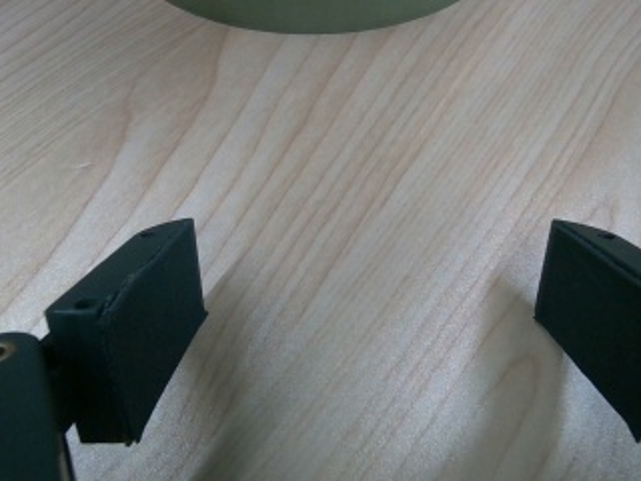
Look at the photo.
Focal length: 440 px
Comparing how far the spot at pixel (537, 217) and the spot at pixel (235, 81) are from the camera, the farther is the spot at pixel (235, 81).
Along the camera's viewing axis, the spot at pixel (123, 257) is 8 cm out.
Measured point to point, the spot at pixel (123, 257) and the spot at pixel (235, 81) are 8 cm apart.
Between the spot at pixel (251, 347) and the spot at pixel (555, 127), the one that lies farther from the camera is the spot at pixel (555, 127).
